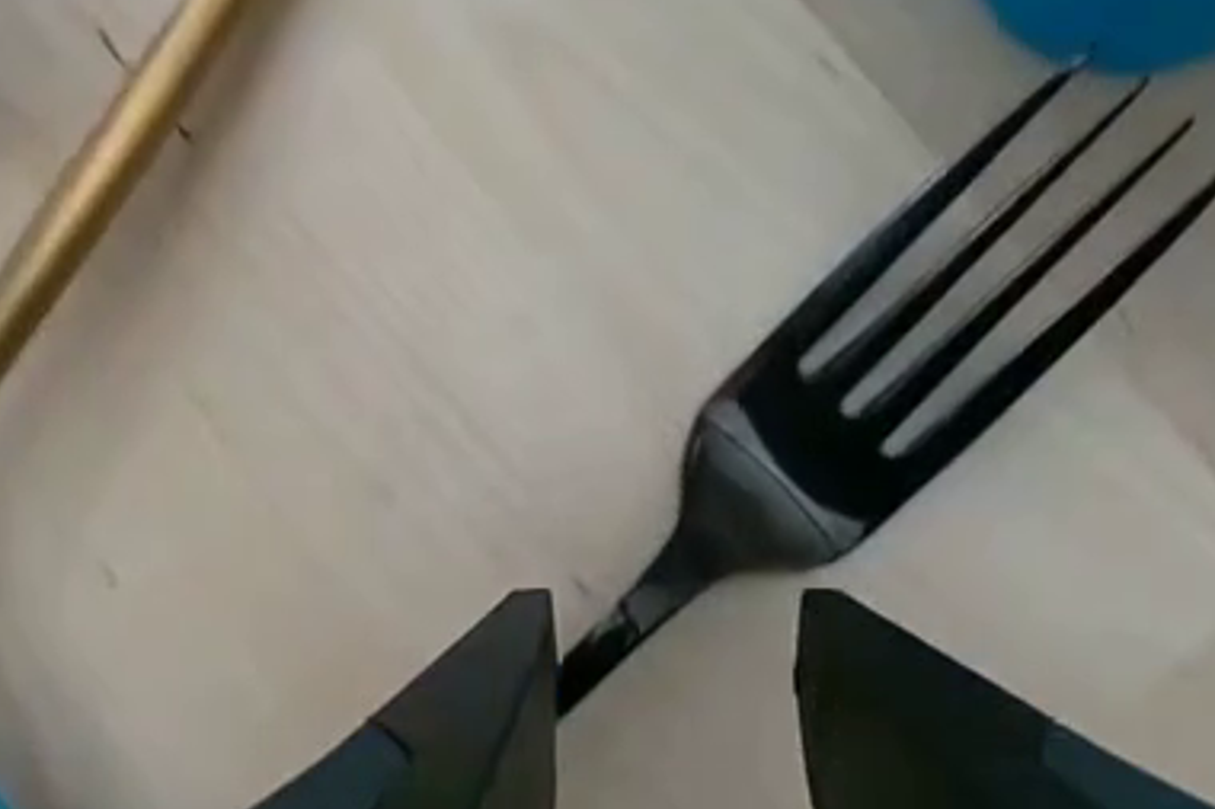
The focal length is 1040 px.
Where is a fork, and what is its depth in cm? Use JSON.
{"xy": [804, 468], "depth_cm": 12.6}
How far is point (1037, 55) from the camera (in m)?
0.13
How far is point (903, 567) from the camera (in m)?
0.13
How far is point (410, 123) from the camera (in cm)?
13.6
